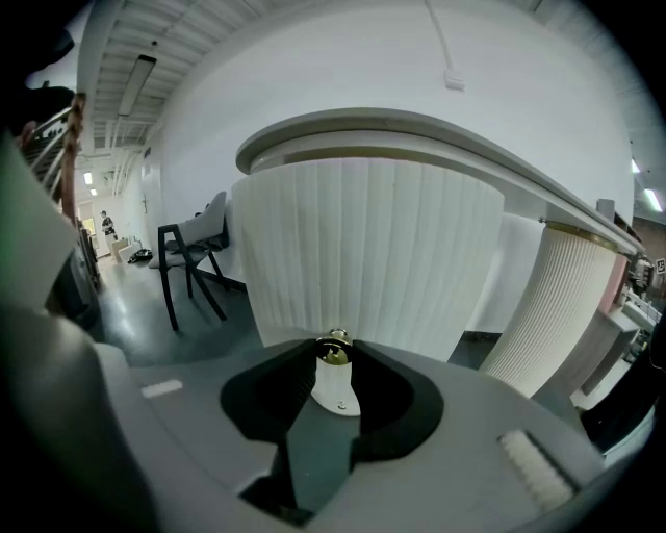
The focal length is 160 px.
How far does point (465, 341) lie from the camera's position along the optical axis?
0.685 m

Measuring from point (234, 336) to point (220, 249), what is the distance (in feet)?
1.764

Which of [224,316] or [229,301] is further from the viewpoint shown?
[229,301]

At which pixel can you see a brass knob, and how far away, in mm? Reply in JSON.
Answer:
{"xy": [333, 352], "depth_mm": 96}

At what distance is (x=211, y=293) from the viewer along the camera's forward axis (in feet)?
3.432

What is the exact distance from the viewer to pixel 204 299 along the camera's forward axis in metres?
0.969

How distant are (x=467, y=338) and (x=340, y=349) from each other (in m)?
1.025

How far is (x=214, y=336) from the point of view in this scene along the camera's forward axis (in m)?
0.710

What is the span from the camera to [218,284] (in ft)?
3.742

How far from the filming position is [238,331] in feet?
2.527

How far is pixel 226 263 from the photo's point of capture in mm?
1100

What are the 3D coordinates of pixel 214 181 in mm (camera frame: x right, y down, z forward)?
(-884, -600, 890)

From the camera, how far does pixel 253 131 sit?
2.261 ft

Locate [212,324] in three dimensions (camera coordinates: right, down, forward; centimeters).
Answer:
(-76.4, 37.1, 78.3)

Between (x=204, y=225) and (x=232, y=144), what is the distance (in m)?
0.581

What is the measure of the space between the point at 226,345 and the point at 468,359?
127.8 centimetres
